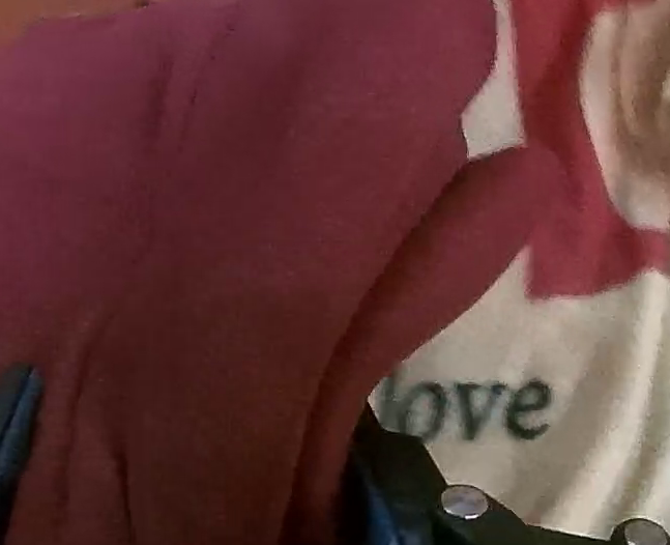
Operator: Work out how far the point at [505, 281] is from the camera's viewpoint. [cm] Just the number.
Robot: 19.5
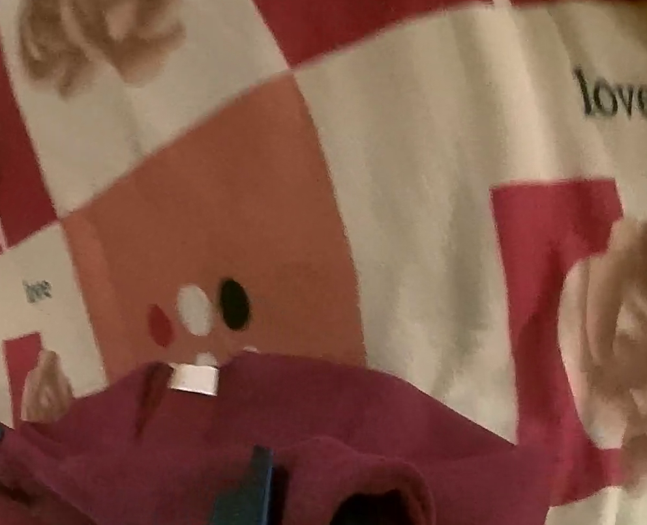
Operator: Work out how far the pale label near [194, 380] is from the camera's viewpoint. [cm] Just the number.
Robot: 25.4
